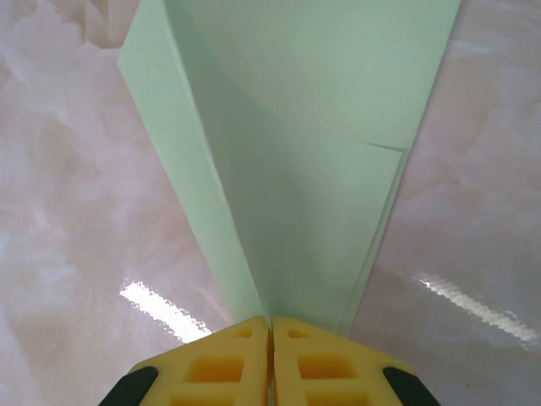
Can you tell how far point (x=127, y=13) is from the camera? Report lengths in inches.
about 4.4 inches
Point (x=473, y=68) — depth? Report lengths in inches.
about 3.4 inches
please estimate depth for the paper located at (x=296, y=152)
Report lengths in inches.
about 3.8 inches
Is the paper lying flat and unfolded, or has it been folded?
It's folded.
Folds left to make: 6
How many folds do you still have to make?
I still have 6 folds to make.
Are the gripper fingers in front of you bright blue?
No, they're yellow.
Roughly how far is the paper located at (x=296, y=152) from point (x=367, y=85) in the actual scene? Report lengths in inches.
about 1.1 inches
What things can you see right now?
I can see a sheet of pale green paper, a shiny marbled surface and my gripper's fingers.
